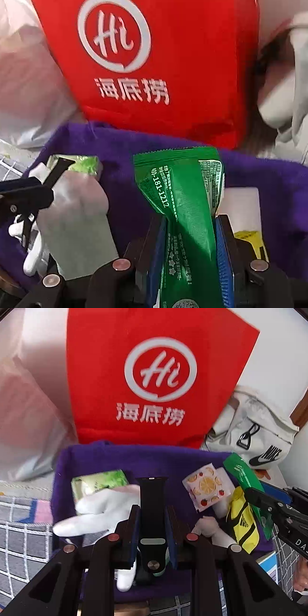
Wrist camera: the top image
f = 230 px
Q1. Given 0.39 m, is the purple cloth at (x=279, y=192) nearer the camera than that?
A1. yes

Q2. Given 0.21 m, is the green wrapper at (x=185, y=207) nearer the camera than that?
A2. yes

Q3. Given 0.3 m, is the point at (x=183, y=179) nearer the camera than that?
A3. yes

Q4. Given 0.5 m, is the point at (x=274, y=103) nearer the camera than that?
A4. yes

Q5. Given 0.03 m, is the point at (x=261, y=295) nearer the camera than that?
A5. no

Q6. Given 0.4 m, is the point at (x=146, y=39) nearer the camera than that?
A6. yes

